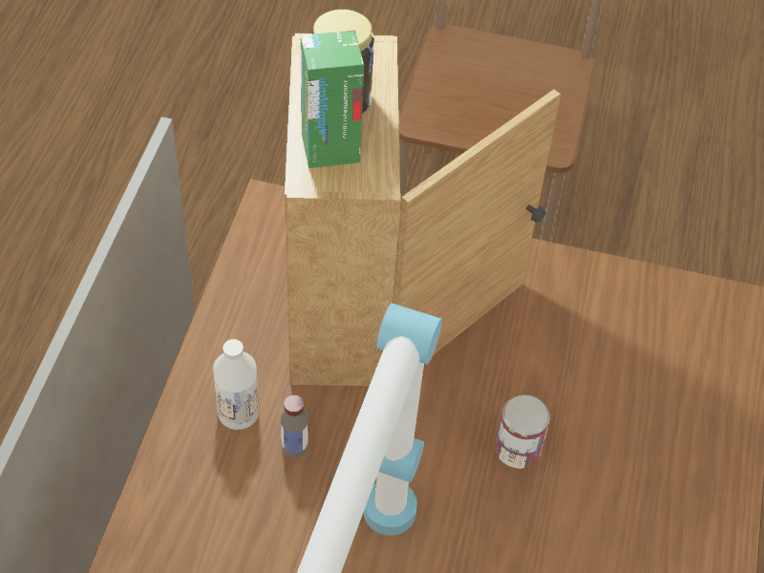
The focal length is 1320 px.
* **range to the can at 521,431:** 202 centimeters
* **the can at 521,431 → pixel 539,174 length:** 40 centimeters
* **the box at 331,97 z distance from camera:** 175 centimeters
* **the bottle at 294,427 observed depth:** 203 centimeters
